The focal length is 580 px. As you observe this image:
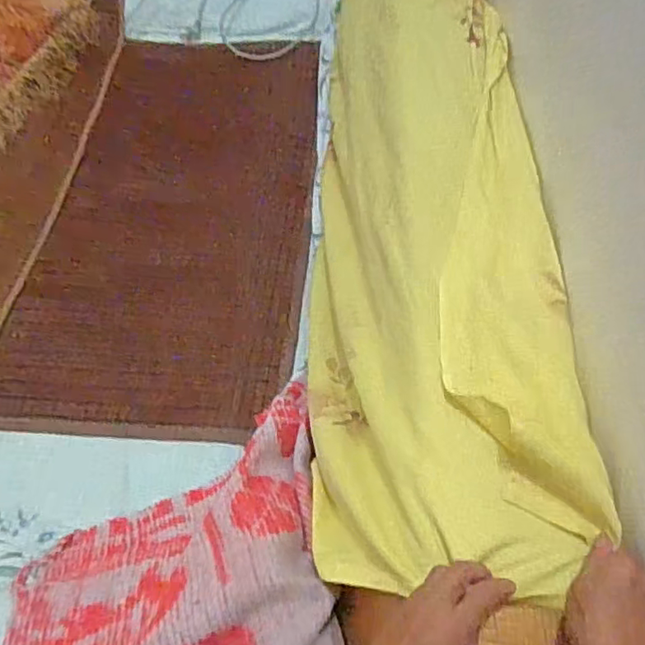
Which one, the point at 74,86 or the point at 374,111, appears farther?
the point at 74,86

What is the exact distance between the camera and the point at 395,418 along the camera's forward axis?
57.2cm

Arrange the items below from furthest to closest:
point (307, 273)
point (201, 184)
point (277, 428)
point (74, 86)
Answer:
point (74, 86) > point (201, 184) > point (307, 273) > point (277, 428)

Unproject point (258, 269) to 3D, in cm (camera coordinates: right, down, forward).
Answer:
(-11.8, -9.7, 107.8)

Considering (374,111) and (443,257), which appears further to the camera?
(374,111)

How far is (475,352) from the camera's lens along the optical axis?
0.57 metres

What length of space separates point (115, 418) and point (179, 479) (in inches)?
7.58

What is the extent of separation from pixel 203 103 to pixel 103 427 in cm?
78.5

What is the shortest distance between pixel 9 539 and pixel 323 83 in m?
1.08

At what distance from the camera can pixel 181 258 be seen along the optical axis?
108.9cm

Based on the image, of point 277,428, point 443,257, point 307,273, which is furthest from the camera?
point 307,273

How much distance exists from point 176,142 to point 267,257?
0.40 metres

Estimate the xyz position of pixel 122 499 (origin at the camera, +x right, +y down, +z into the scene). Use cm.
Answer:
(-27.6, 24.5, 80.8)

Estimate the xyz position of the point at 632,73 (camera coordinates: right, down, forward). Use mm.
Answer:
(313, -251, 579)

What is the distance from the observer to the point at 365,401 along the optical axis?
633mm

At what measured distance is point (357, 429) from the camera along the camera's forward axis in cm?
68.5

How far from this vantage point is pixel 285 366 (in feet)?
3.08

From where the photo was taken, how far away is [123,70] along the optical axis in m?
1.38

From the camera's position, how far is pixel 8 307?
3.237ft

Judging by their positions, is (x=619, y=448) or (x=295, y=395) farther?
(x=295, y=395)

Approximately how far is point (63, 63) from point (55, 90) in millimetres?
73

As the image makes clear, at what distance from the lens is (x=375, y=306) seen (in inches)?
27.92

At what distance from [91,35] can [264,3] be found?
0.43m
